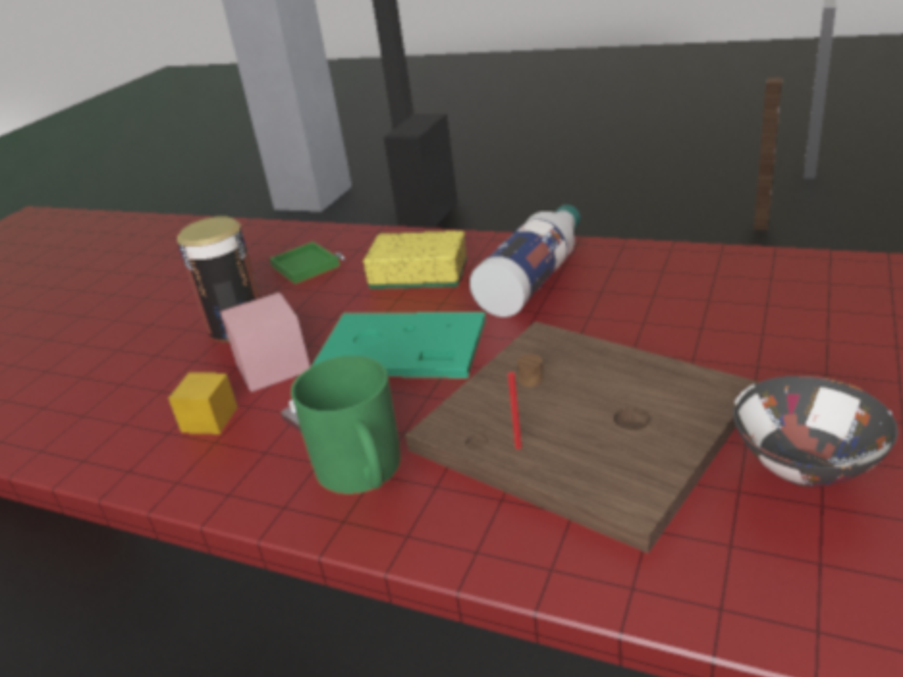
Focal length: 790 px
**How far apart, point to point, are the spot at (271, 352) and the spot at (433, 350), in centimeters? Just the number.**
16

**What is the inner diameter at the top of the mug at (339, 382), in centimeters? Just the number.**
7

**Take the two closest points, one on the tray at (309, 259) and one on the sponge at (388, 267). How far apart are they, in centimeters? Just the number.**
5

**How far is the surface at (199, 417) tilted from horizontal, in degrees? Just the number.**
90

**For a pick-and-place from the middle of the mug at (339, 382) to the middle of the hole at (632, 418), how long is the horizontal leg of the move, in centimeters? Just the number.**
23

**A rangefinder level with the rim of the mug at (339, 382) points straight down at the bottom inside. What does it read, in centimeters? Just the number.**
8

